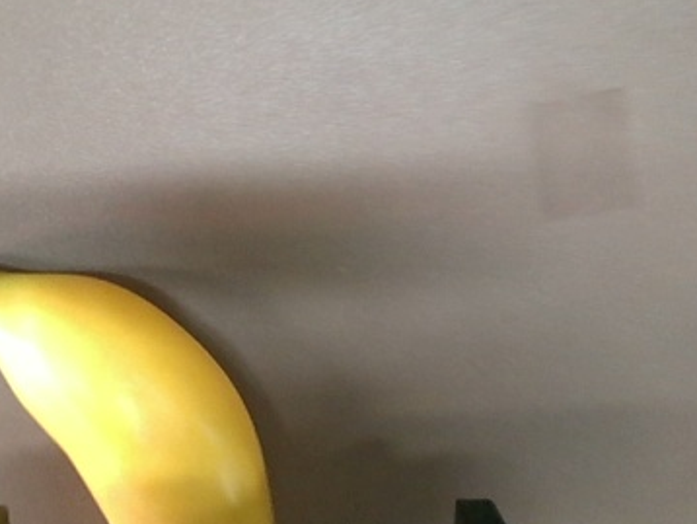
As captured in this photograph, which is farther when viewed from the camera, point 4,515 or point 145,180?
point 145,180

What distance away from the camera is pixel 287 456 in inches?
7.68

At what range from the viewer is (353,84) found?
0.181 metres

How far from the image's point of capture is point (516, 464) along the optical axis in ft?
0.655

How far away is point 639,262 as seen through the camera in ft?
0.635

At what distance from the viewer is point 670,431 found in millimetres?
201

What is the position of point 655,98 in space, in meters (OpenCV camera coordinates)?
(0.074, -0.040, 0.187)

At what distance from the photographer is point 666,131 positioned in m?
0.189

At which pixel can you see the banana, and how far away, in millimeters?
[143, 441], 157 millimeters

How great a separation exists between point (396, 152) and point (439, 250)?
2.6cm

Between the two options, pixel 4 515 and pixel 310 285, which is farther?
pixel 310 285

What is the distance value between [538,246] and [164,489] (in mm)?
105

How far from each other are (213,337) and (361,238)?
0.146ft

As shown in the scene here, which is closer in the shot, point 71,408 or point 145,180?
point 71,408

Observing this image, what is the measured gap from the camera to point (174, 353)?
0.546 feet

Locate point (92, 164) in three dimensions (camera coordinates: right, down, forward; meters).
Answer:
(-0.063, -0.024, 0.179)

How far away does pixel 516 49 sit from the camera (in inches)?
7.18
